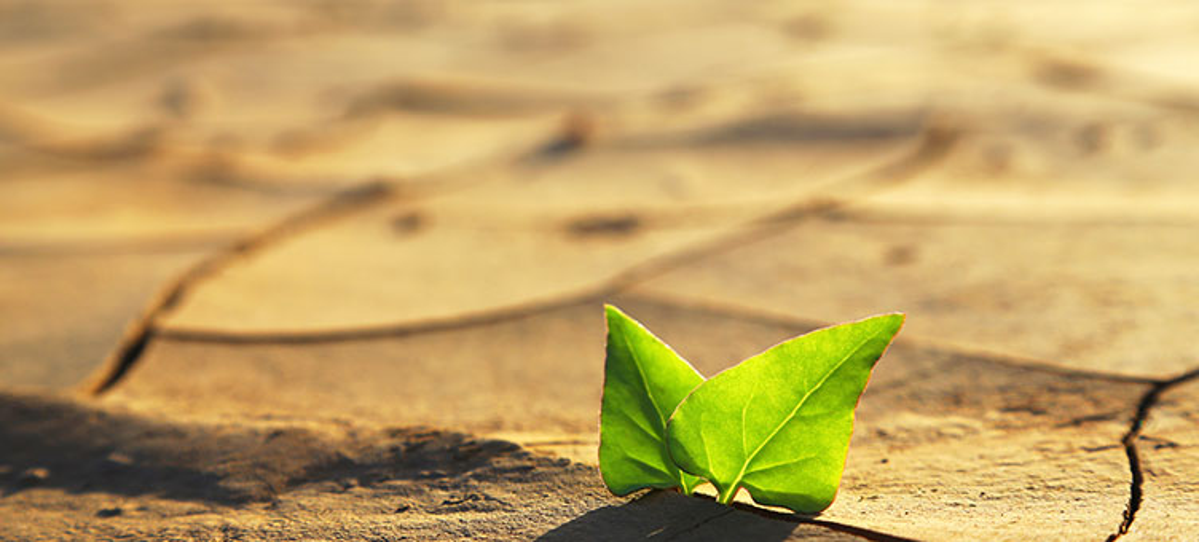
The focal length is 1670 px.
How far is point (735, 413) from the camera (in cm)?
27.4
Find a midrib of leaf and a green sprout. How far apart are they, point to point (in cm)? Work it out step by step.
Midrib of leaf: pixel (790, 416), depth ≈ 27.4 cm
Green sprout: pixel (737, 415), depth ≈ 27.4 cm
Offset in the image plane ≈ 0.9 cm
Depth offset = 27.4 − 27.4 = 0.0 cm
Distance = √(offset in the image plane² + depth offset²) = √(0.9² + 0.0²) = 0.9 cm
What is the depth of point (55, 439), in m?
0.348
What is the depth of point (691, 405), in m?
0.273
